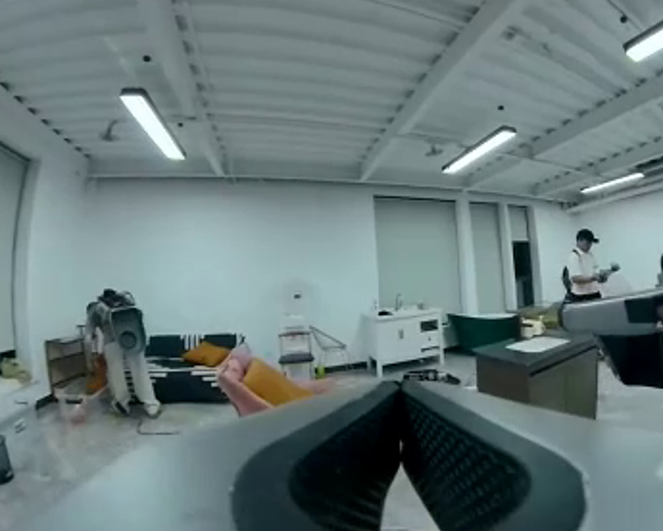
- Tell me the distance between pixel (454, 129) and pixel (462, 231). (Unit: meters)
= 2.20
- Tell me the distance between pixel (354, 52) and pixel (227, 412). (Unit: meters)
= 3.46
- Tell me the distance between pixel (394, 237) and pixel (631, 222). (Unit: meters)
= 4.81
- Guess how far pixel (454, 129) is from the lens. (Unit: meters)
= 2.94
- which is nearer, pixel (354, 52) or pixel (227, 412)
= pixel (354, 52)
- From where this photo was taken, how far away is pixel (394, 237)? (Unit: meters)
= 4.54
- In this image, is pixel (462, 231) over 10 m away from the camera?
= no
